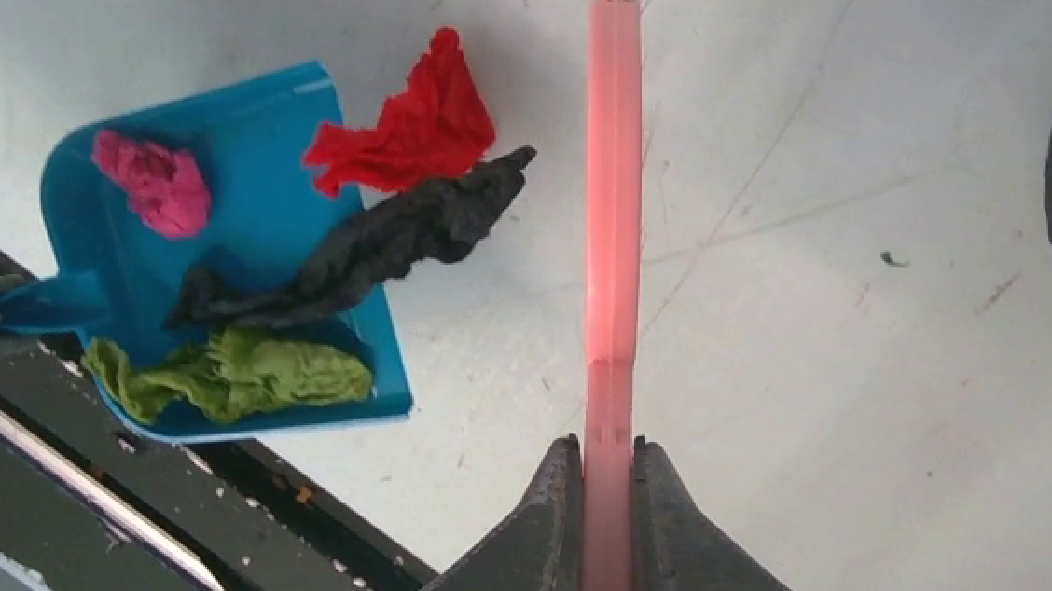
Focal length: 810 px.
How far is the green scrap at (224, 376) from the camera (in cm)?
28.6
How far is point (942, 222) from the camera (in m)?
0.332
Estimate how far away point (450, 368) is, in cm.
37.4
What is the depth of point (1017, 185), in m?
0.325
